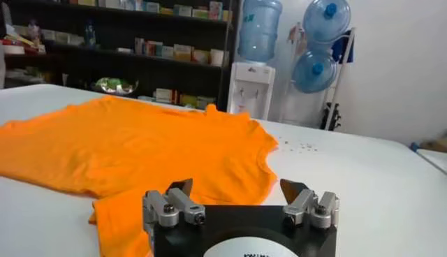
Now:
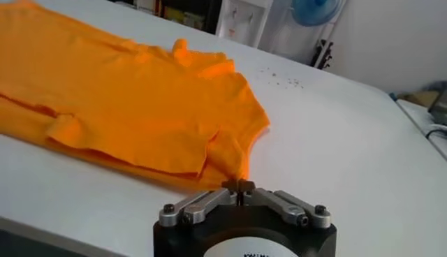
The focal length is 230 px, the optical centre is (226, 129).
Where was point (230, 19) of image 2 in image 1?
[238, 97]
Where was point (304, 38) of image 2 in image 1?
[310, 103]
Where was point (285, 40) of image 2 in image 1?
[292, 108]
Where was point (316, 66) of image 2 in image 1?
[327, 128]
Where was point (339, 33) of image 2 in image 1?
[342, 95]
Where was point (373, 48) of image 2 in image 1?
[379, 103]
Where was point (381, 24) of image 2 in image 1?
[380, 82]
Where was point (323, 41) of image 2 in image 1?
[329, 104]
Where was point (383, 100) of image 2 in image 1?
[404, 153]
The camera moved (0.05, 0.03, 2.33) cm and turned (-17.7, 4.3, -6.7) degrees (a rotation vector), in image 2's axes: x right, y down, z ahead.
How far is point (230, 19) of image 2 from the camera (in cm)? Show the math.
Same point in image 1: (238, 97)
Lens distortion: small
With the camera's turn undone = (238, 97) rotated by (17.7, -4.3, 6.7) degrees = (229, 20)
Disparity in x = 229 - 230 = -1 px, too small to triangulate
Depth ≈ 148.3 cm
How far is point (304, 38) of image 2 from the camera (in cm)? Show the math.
Same point in image 1: (310, 103)
Lens distortion: small
With the camera's turn undone = (310, 103) rotated by (17.7, -4.3, 6.7) degrees = (304, 38)
Disparity in x = 304 - 304 = 0 px, too small to triangulate
Depth ≈ 182.8 cm
